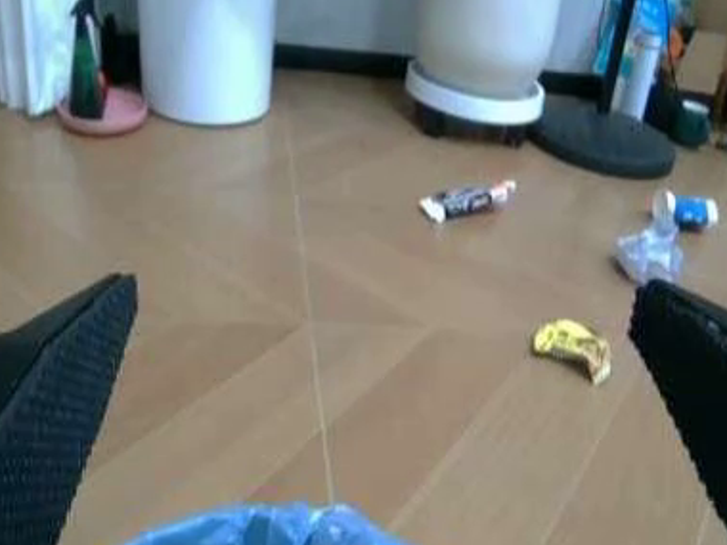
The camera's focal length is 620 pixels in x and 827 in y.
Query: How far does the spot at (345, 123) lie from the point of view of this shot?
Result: That's 67 in.
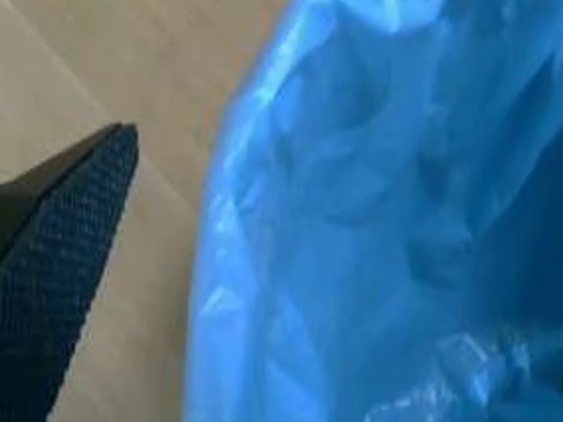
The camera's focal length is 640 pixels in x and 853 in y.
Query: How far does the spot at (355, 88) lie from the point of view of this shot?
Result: That's 9 in.
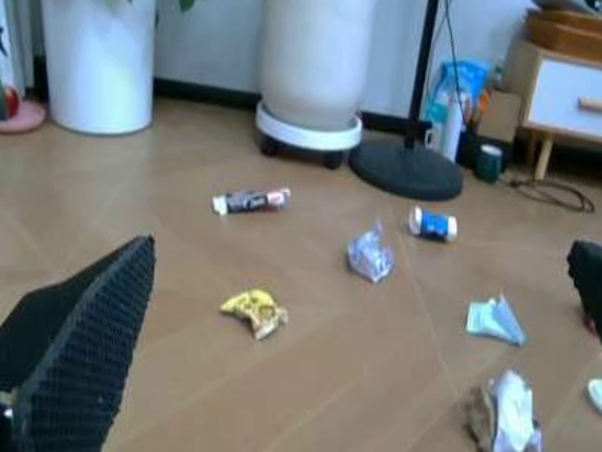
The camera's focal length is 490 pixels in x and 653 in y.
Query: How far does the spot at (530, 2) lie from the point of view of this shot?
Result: That's 79 in.
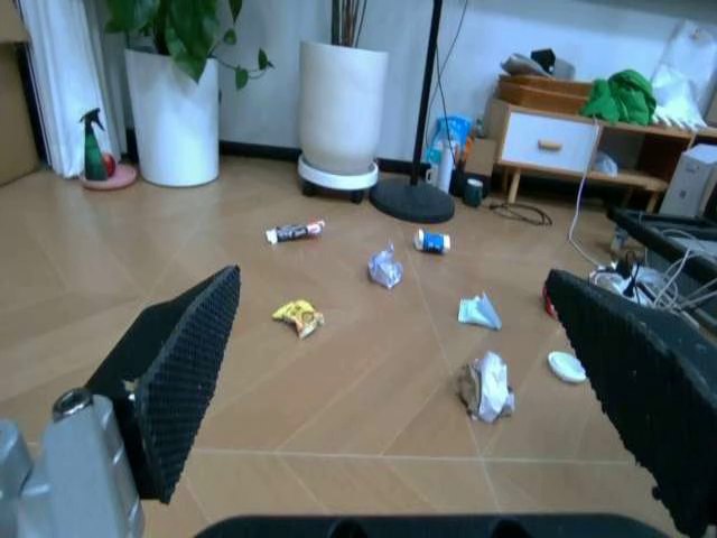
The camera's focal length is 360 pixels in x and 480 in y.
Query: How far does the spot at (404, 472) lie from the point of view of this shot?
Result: That's 26 in.
